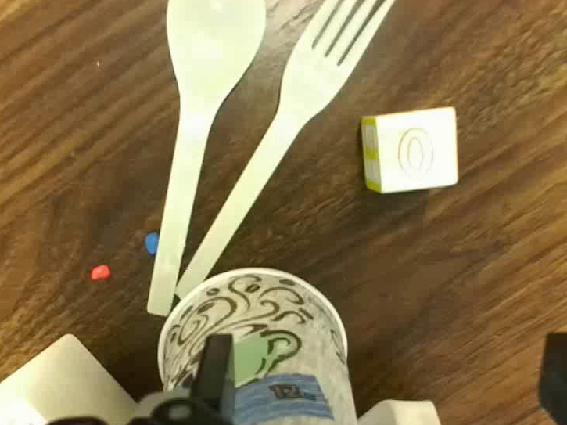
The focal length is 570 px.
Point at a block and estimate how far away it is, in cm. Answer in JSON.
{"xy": [417, 153], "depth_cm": 21.7}
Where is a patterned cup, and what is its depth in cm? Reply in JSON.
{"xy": [299, 364], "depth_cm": 19.1}
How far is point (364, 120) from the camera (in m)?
0.229
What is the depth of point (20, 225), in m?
0.244
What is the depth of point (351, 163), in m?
0.246
